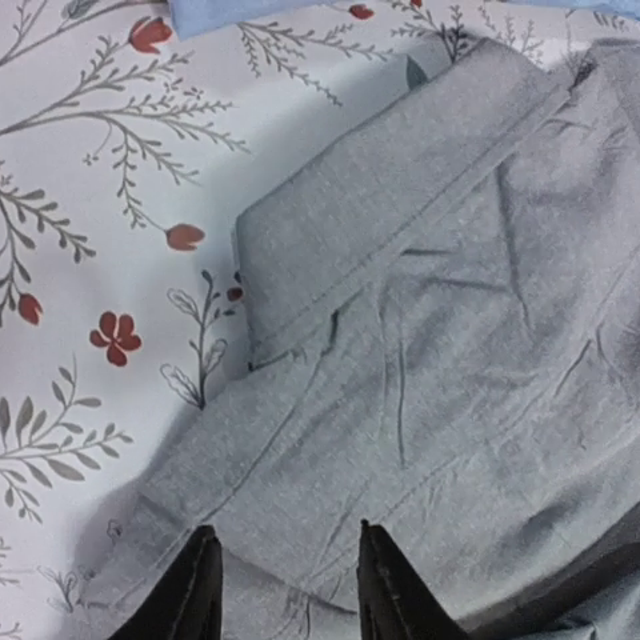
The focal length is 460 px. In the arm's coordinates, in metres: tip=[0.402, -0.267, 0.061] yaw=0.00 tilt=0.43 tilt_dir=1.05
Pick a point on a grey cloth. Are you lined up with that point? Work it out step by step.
Grey cloth: at (484, 280)
Where the gripper would land: (253, 454)
Gap right in the image ≈ 0.091 m
Gap up in the image ≈ 0.059 m
Image right, in the arm's axes = (cos(yaw), sin(yaw)) = (cos(0.00), sin(0.00)) = (1.000, 0.000)
Image up, in the arm's axes = (-sin(yaw), cos(yaw)) = (0.000, 1.000)
Move = gap right * image right + gap up * image up = 0.091 * (1.000, 0.000) + 0.059 * (0.000, 1.000) = (0.091, 0.059) m
New position = tip + move = (0.402, -0.267) + (0.091, 0.059) = (0.493, -0.208) m
Length of the move = sqrt(0.091^2 + 0.059^2) = 0.108 m
Lined up (within 0.02 m)? 0.108 >= 0.02, so no
